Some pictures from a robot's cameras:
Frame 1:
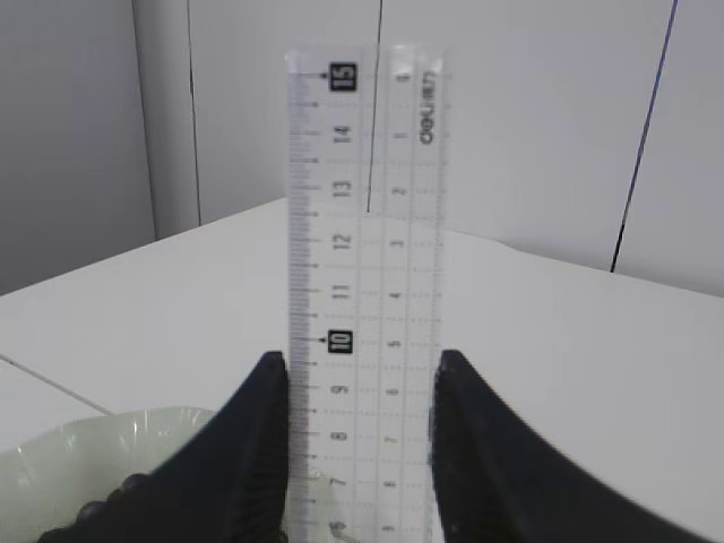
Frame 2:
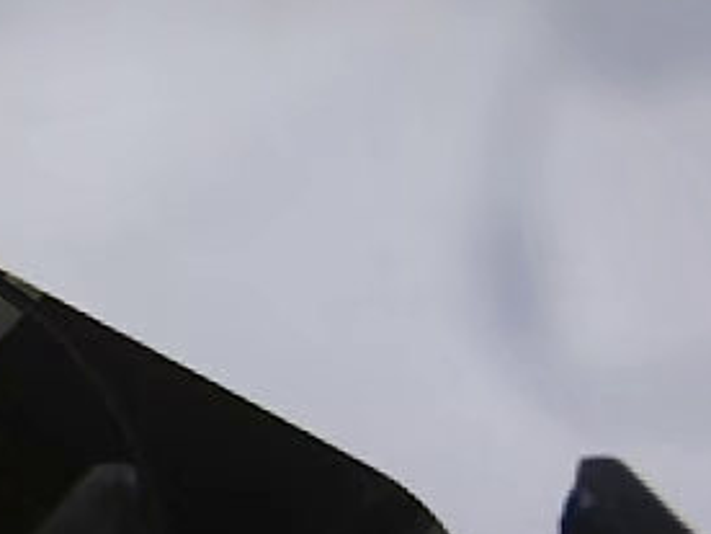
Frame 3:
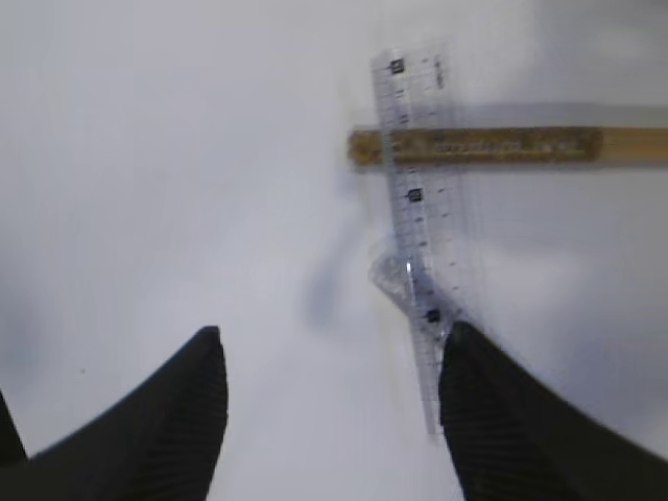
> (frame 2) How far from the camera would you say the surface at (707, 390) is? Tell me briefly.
Close to 11.7 inches.
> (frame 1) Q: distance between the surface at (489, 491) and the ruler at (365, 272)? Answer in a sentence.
It's about 1.9 inches.
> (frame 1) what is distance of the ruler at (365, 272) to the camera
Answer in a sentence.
The ruler at (365, 272) sits about 4.2 inches away.
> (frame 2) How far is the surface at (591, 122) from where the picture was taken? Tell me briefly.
Around 11.6 inches.
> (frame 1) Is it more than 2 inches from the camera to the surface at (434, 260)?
Yes
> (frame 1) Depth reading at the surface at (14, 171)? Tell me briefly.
40.7 inches.
